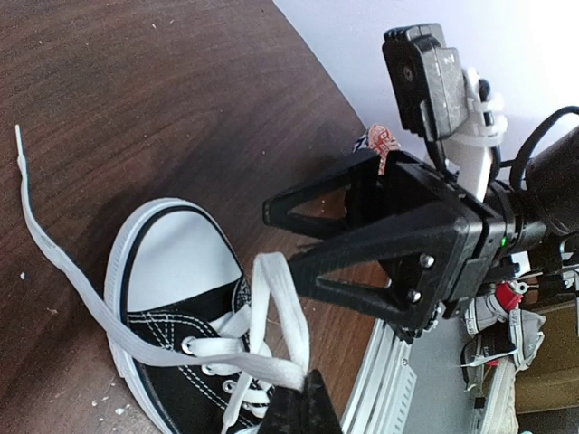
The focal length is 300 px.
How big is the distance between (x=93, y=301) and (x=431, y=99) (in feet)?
0.622

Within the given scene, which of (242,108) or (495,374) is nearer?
(242,108)

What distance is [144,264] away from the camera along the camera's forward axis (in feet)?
0.443

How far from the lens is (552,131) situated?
0.379m

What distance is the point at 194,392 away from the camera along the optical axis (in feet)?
0.453

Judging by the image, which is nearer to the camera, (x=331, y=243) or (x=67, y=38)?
(x=331, y=243)

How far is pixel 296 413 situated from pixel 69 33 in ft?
0.890

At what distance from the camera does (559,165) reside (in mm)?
125

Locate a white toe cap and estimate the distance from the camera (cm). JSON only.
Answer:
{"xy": [172, 271], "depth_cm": 14.1}

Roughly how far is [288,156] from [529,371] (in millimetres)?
2659

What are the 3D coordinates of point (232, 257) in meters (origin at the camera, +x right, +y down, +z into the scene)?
(-0.038, 0.018, 0.173)

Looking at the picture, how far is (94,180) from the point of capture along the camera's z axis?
0.157 metres

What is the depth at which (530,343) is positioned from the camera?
478 mm

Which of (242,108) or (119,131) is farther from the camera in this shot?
(242,108)

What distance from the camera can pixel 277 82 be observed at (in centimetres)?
32.2

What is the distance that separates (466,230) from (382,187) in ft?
0.253

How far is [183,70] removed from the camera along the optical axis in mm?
228

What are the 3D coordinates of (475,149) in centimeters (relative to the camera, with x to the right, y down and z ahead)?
(9.0, -3.9, 13.4)
